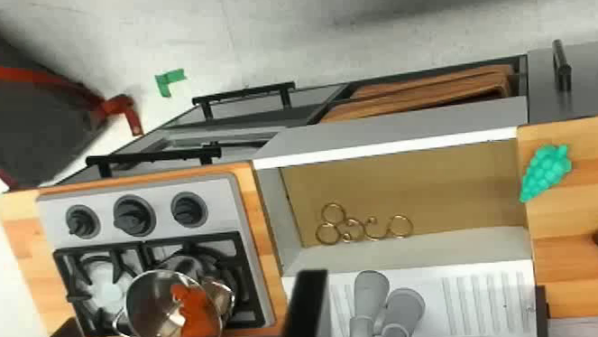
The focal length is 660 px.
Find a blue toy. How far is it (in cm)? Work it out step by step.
Position in the image: (547, 168)
Endpoints: (519, 194), (566, 147)
Size in pixels = √((566 − 519)² + (194 − 147)²) = 66 px
Physical size ≈ 7.4 cm
Distance = focal length × physical size / size in pixels = 660 × 7.4 / 66 = 74.0 cm
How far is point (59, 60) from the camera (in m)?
1.46
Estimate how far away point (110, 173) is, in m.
0.95
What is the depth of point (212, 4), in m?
1.35
